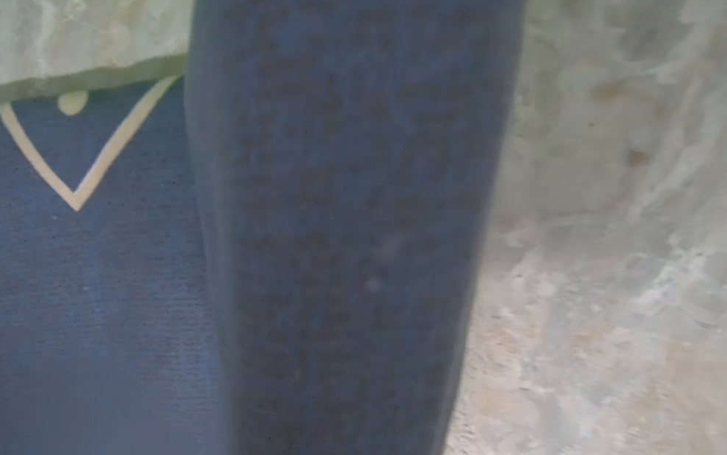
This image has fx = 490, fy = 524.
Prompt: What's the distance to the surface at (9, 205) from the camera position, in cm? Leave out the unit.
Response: 16.4

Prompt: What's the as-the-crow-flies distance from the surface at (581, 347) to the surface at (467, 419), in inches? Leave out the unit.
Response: 1.6

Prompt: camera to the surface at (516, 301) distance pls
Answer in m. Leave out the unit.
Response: 0.157

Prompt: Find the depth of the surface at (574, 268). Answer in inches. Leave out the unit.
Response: 6.1

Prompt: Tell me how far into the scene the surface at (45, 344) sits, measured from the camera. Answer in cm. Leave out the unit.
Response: 16.2

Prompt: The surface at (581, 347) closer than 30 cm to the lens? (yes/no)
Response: yes

